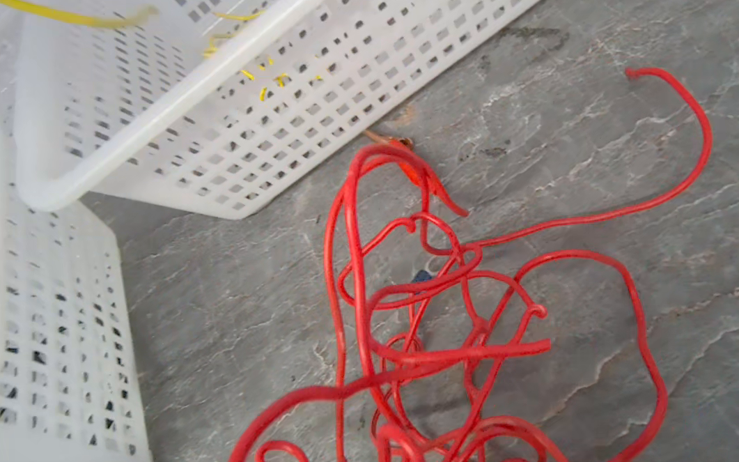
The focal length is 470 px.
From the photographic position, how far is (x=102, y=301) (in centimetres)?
30.0

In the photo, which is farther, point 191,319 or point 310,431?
point 191,319

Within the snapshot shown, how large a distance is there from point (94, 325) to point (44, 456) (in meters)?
0.09

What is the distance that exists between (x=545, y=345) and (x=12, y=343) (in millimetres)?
219

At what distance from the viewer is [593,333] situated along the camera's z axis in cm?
18.1

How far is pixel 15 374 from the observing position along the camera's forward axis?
0.666ft

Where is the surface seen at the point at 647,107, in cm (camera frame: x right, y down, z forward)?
(13.0, -5.3, 20.7)

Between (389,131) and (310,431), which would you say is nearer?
(310,431)

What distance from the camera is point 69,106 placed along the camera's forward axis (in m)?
0.28

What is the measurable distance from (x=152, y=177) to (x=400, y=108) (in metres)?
0.14

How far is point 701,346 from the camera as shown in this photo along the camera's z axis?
16.0cm

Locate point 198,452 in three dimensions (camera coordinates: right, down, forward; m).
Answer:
(-0.090, 0.112, 0.258)

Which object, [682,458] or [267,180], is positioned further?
[267,180]

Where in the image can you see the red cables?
(434, 359)

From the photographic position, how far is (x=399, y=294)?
22.9cm

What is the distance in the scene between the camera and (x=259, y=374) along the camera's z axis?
258 mm

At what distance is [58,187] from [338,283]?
0.13 m

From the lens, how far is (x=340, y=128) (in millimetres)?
272
